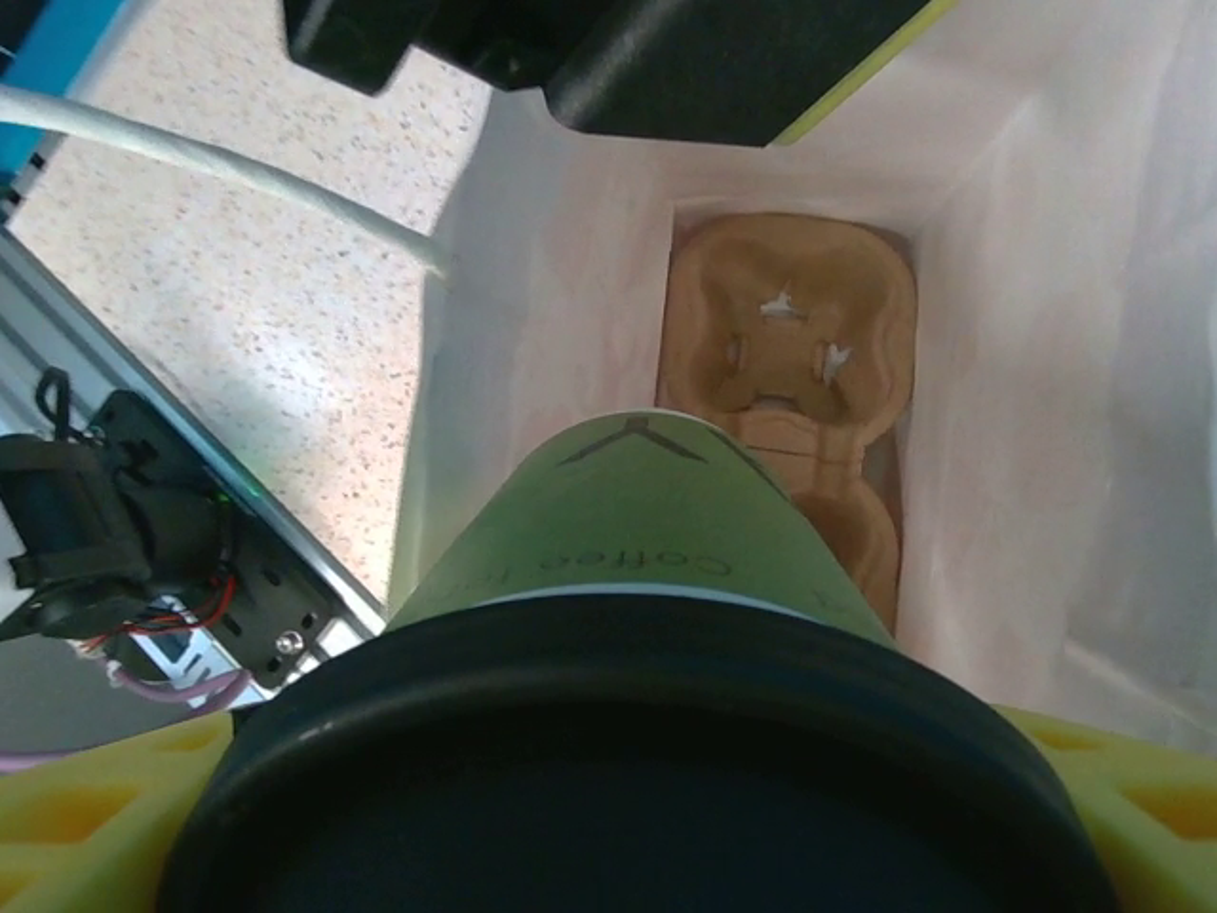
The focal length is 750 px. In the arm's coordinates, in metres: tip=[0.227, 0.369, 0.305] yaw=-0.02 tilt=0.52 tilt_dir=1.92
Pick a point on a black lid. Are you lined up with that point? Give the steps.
Black lid: at (590, 752)
Going straight down, the gripper lands at: (736, 546)
Gap right in the picture ≈ 0.006 m (measured parallel to the ground, though from here the point appears left of the landing spot)
Gap up in the picture ≈ 0.012 m (measured parallel to the ground, though from here the point appears below the landing spot)
Picture right, in the arm's axes = (cos(yaw), sin(yaw)) = (cos(-0.02), sin(-0.02)) = (1.000, -0.020)
Picture up, in the arm's axes = (-sin(yaw), cos(yaw)) = (0.020, 1.000)
Move = gap right · picture right + gap up · picture up = 0.006 · (1.000, -0.020) + 0.012 · (0.020, 1.000) = (0.006, 0.012) m
New position = tip + move = (0.227, 0.369) + (0.006, 0.012) = (0.233, 0.381) m
Distance to move = √(0.006² + 0.012²) = 0.013 m
Lined up (within 0.02 m)? 0.013 < 0.02, so yes
